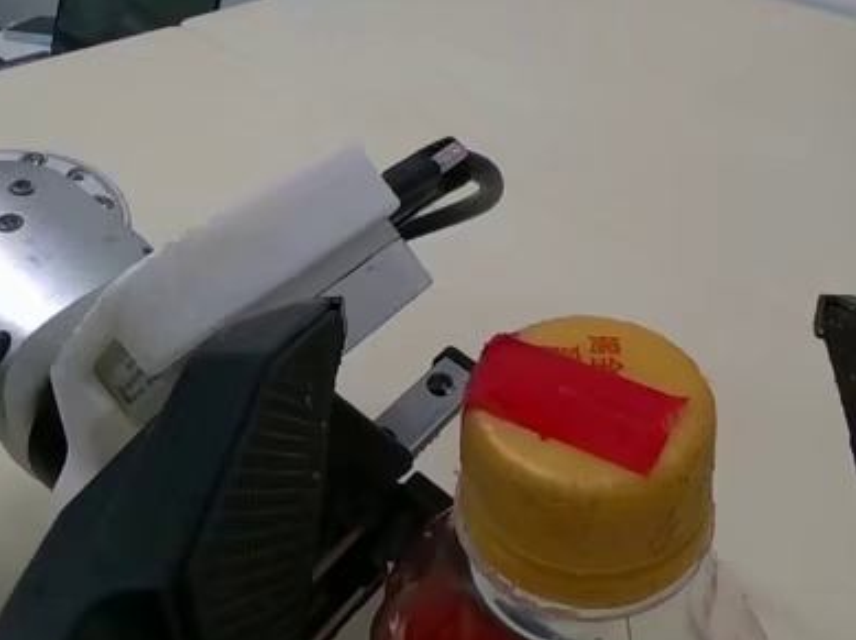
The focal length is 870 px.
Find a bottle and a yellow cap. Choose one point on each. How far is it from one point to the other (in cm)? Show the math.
Bottle: at (562, 627), depth ≈ 10.3 cm
Yellow cap: at (586, 533), depth ≈ 9.4 cm
Offset in the image plane ≈ 1.4 cm
Depth offset = 10.3 - 9.4 = 0.9 cm
Straight-line distance = sqrt(offset in the image plane^2 + depth offset^2) = sqrt(1.4^2 + 0.9^2) = 1.7 cm
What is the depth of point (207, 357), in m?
0.078
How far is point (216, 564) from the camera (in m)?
0.062
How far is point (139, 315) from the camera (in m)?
0.121
